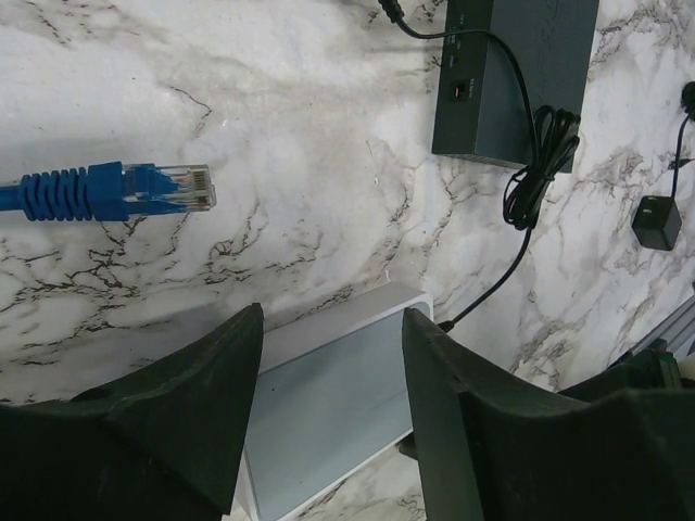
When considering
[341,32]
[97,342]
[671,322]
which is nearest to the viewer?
[97,342]

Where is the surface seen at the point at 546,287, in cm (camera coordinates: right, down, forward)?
(14.6, 1.6, 31.5)

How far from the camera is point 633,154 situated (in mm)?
373

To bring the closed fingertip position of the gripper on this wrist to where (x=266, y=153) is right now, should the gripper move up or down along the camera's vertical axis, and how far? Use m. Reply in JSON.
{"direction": "up", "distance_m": 0.060}

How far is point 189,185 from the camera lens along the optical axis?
112 mm

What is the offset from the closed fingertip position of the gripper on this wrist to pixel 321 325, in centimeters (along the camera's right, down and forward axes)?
(-0.5, 0.5, 2.4)

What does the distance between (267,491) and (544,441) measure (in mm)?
141

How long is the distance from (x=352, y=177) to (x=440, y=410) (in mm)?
117

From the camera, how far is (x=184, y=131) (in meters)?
0.137

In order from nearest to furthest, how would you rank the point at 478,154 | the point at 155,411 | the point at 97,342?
the point at 155,411 < the point at 97,342 < the point at 478,154

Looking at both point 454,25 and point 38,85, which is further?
point 454,25

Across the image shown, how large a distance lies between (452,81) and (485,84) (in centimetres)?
1.7

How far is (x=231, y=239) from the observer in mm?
155

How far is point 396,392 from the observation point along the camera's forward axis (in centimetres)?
19.4

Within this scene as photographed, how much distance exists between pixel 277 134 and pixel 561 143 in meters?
0.140

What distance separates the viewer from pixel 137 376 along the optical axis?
0.284 ft

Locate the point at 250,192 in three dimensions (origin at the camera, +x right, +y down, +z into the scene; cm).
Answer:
(-3.7, -2.7, 15.6)

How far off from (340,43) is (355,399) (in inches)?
5.70

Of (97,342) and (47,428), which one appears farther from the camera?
(97,342)

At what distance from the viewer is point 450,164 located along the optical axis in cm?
22.1

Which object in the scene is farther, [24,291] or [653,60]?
[653,60]

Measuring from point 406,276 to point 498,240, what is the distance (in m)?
0.082

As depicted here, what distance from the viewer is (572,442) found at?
0.141 ft

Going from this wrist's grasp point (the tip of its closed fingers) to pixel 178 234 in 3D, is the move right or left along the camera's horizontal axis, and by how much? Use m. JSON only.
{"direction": "left", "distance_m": 0.051}

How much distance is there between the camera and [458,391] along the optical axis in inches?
3.04

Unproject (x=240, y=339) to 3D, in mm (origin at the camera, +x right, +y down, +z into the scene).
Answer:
(-31, 21, 120)

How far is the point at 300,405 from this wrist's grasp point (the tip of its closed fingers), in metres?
0.038
